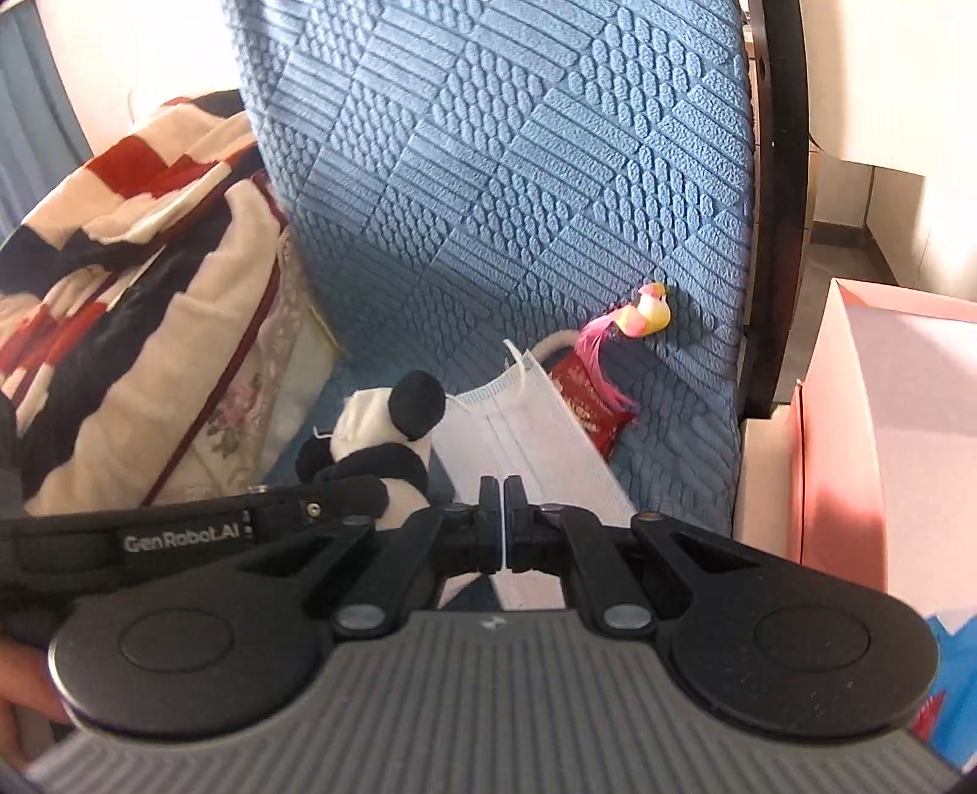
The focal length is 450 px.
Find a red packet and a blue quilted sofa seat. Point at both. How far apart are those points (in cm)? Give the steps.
Red packet: at (602, 422), depth ≈ 28.8 cm
Blue quilted sofa seat: at (483, 172), depth ≈ 26.9 cm
Offset across the image ≈ 17.8 cm
Depth offset = 28.8 − 26.9 = 1.9 cm
Distance = √(offset across the image² + depth offset²) = √(17.8² + 1.9²) = 17.9 cm
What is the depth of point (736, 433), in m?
0.283
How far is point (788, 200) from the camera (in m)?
0.195
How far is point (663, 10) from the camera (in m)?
0.157
